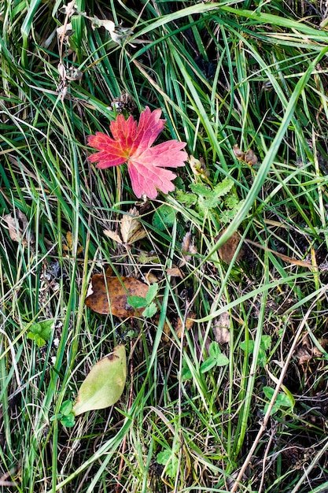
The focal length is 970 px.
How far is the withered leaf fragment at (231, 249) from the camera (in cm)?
58.4
